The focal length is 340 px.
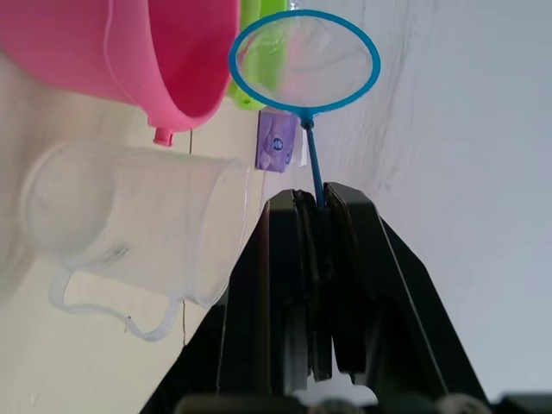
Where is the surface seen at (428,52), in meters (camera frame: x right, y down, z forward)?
(0.290, -0.288, 0.635)

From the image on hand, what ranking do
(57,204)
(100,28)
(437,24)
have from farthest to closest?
(437,24) → (57,204) → (100,28)

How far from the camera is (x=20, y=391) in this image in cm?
19.4

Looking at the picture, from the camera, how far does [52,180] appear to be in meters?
0.187

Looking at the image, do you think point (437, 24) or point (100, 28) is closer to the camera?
point (100, 28)

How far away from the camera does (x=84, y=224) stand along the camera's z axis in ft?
0.605

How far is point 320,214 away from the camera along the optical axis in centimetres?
7.9

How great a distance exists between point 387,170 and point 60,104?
0.634 meters

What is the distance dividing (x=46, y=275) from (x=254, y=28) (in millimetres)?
188

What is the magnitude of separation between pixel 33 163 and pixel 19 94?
0.121ft

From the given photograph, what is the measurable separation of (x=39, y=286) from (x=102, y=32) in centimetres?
15.4

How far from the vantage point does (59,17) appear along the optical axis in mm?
130

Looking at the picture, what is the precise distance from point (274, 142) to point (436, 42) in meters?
0.367

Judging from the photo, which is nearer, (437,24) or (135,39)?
(135,39)

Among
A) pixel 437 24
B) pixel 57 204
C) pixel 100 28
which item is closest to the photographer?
pixel 100 28

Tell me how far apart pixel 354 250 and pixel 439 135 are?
69.9cm

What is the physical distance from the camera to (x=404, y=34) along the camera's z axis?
63.7cm

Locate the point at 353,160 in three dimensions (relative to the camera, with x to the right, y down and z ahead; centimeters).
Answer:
(16.7, -9.3, 72.9)

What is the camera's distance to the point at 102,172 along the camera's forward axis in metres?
0.186

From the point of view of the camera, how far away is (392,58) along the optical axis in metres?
0.653

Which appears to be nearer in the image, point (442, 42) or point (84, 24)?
point (84, 24)

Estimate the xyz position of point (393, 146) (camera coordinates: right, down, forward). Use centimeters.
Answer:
(24.4, -12.0, 69.8)

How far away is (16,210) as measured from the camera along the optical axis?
0.590 ft
